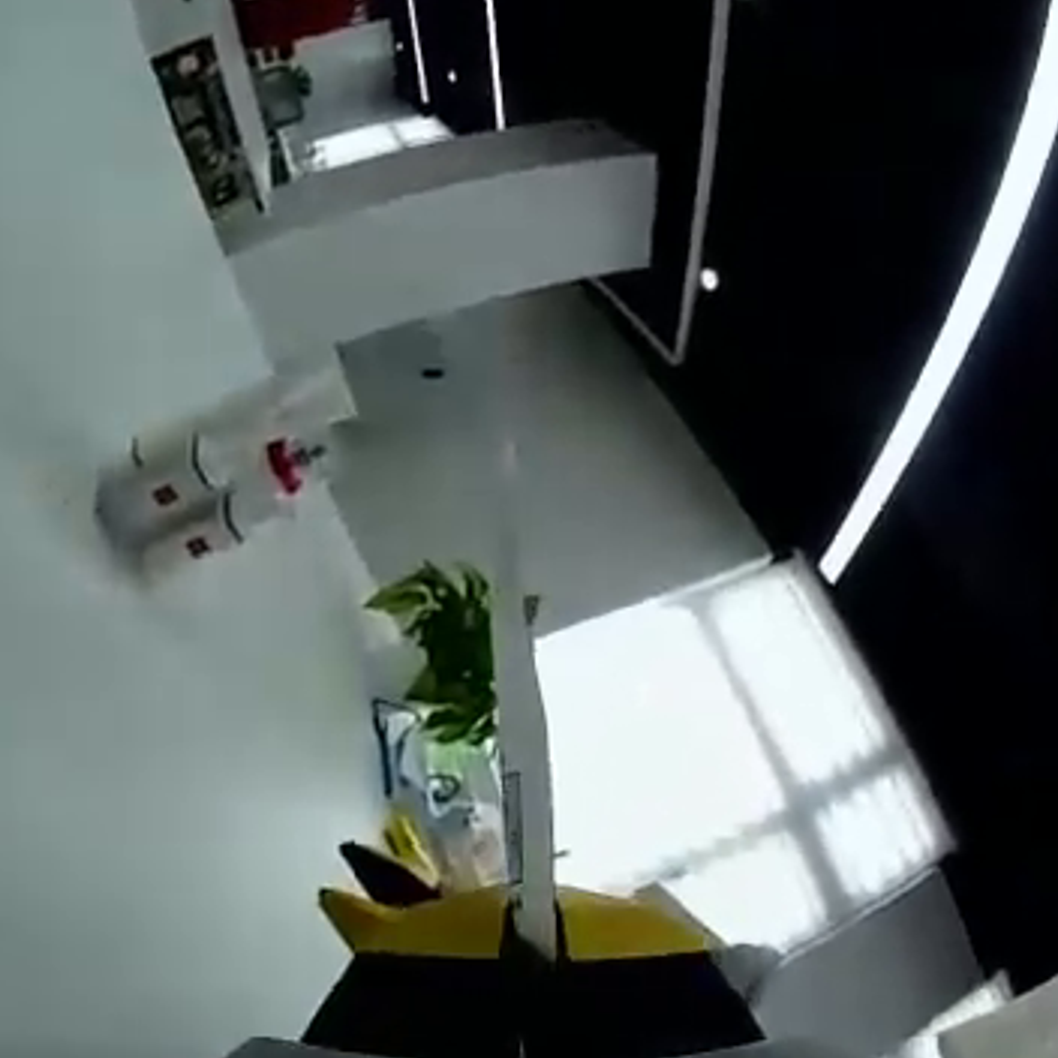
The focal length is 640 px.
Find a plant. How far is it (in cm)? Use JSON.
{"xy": [443, 608], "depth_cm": 126.0}
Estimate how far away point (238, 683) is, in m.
0.53
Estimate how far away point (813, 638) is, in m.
2.85
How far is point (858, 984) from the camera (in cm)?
212.3
